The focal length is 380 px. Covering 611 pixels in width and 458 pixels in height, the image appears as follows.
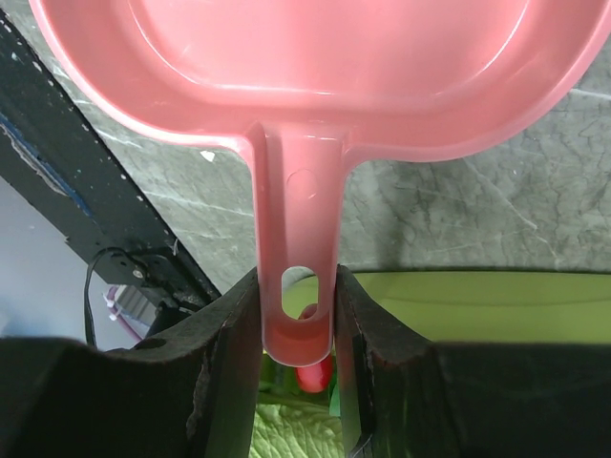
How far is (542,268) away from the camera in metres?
0.250

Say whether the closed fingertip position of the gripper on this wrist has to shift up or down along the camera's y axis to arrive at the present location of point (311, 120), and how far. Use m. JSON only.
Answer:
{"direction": "up", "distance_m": 0.048}

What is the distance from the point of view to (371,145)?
10.1 cm

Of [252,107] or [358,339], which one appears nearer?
[358,339]

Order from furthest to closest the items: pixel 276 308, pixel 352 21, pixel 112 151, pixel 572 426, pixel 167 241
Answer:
pixel 167 241
pixel 112 151
pixel 276 308
pixel 352 21
pixel 572 426

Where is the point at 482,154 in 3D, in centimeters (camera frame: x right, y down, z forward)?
(9.1, -3.9, 20.0)

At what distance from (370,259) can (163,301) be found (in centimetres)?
22.4

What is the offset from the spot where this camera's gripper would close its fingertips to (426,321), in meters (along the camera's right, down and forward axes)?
(0.075, 0.039, 0.079)

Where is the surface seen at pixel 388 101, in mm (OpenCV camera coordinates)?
(23, -39, 116)

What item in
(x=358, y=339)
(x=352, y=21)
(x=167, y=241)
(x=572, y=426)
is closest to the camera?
(x=572, y=426)

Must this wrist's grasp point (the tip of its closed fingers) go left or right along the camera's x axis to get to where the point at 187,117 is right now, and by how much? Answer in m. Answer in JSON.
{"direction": "left", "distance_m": 0.031}

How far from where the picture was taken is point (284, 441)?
0.256 metres

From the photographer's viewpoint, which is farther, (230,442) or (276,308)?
(276,308)

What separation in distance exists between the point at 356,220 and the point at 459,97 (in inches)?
5.87

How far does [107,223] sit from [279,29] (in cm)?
27.1

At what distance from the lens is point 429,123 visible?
108 millimetres

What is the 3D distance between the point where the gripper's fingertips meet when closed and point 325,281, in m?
0.027

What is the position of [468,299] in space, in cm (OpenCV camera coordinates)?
(9.9, 4.6, 23.8)

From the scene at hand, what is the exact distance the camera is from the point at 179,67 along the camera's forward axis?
11.8 cm

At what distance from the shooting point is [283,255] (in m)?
0.120

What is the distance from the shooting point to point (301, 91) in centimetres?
11.7

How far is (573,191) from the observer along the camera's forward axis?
0.669ft

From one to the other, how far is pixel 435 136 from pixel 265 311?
77 millimetres

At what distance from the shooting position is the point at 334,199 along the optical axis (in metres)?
0.111

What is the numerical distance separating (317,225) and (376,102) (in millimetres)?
42

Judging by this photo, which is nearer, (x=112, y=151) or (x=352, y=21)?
(x=352, y=21)

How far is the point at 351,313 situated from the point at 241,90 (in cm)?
7.6
